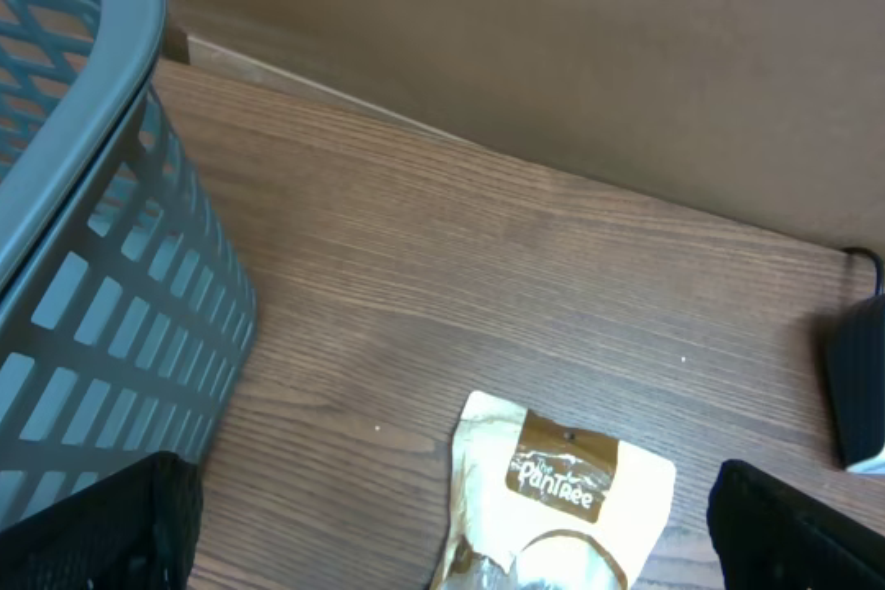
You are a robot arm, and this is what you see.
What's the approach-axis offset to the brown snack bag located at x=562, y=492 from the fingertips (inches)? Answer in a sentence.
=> The axial distance from the jaws to the brown snack bag located at x=562, y=492 is 7.5 inches.
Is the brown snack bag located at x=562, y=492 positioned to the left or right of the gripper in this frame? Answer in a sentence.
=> For alignment with the brown snack bag located at x=562, y=492, the direction of travel is right.
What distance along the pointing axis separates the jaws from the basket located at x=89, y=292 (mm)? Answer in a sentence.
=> In the gripper's forward direction, the gap from the tips to the basket located at x=89, y=292 measures 97 millimeters.
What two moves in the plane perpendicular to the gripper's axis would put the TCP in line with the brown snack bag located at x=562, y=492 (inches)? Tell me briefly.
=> Shift 3.0 inches right and 8.0 inches down.
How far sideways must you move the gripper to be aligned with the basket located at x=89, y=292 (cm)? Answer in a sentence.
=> The lateral shift required before the jaws line up with the basket located at x=89, y=292 is 12.6 centimeters left.
